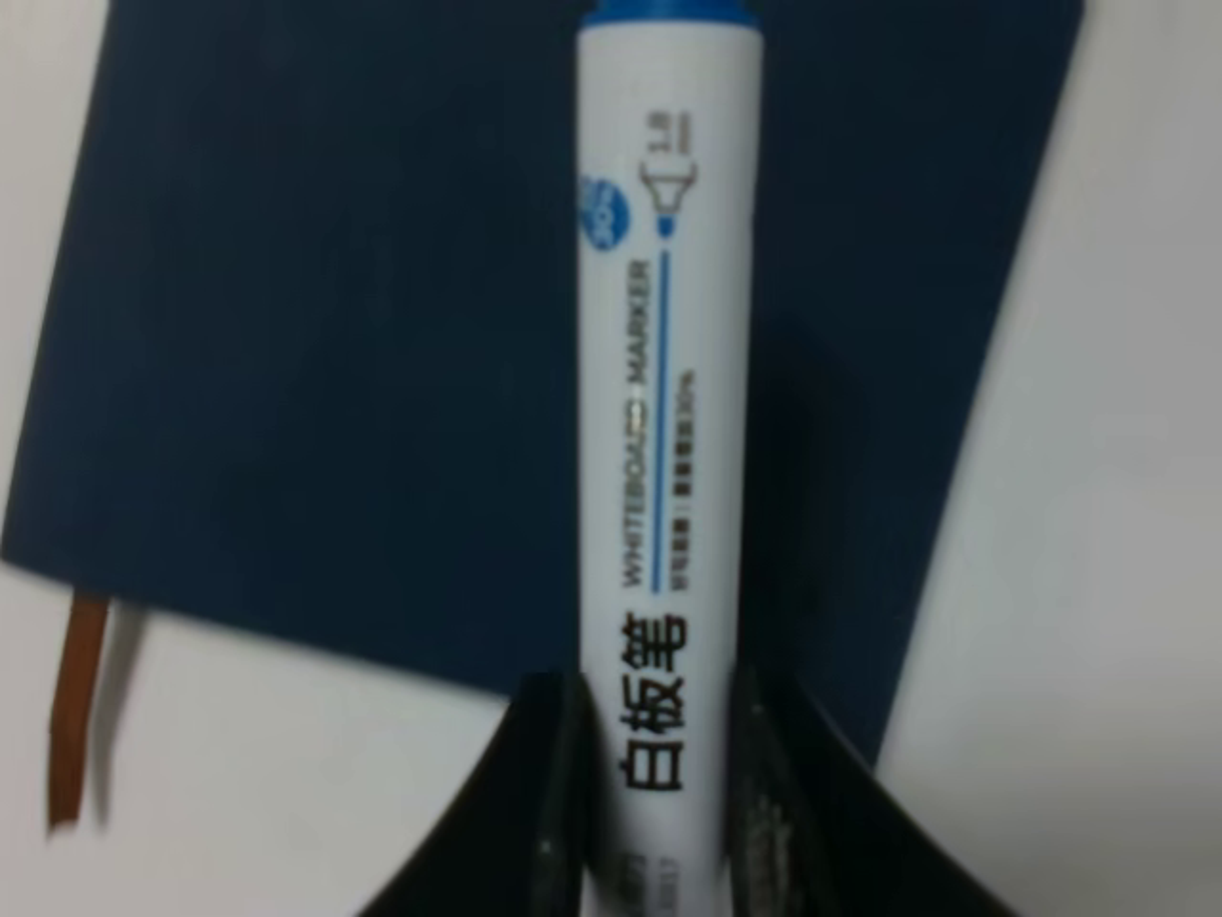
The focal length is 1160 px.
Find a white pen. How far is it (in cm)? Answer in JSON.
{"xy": [669, 86], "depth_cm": 9.4}
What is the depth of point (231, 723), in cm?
20.5
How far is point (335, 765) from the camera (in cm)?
20.5
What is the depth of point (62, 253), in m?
0.195
